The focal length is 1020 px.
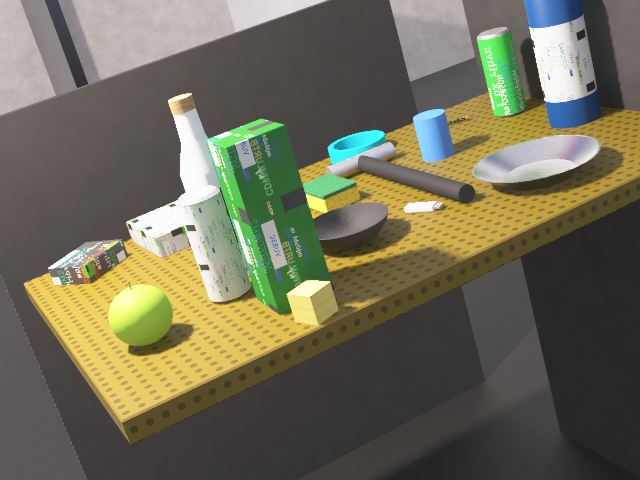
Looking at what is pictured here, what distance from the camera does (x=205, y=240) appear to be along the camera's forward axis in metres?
1.178

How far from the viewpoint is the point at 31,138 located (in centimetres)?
176.5

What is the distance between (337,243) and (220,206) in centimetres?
15.2

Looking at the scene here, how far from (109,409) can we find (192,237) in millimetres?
228

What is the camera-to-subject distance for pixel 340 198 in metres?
1.412

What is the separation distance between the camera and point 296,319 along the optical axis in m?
1.100

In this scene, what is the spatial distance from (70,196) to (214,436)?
570mm

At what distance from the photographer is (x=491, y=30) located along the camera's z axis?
5.220 ft

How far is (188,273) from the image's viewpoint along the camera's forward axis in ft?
4.409

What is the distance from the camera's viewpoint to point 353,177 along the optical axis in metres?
1.537

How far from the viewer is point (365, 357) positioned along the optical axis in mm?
2150

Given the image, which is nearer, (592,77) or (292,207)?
(292,207)

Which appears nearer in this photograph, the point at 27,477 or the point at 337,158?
the point at 337,158

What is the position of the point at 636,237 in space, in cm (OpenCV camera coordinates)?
(48.9, -0.4, 156.9)

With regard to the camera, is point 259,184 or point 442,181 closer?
point 259,184

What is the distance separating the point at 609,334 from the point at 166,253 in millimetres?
790

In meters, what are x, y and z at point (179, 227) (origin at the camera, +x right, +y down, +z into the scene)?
(-0.198, -0.018, 1.433)
